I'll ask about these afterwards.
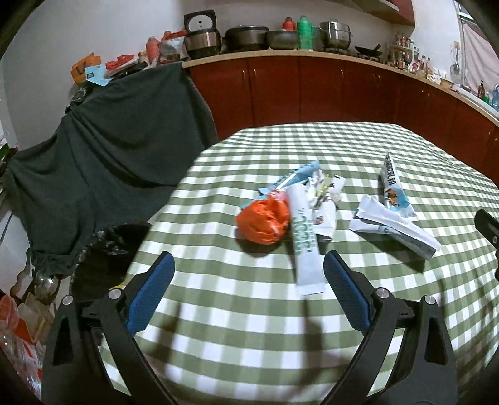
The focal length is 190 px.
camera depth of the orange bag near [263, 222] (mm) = 150
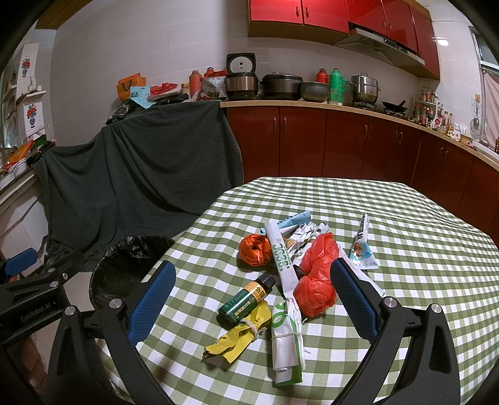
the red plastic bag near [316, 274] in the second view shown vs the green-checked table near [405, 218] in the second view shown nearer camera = red plastic bag
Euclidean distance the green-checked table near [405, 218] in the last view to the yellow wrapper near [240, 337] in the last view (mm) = 400
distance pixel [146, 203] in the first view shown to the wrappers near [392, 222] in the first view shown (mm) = 1282
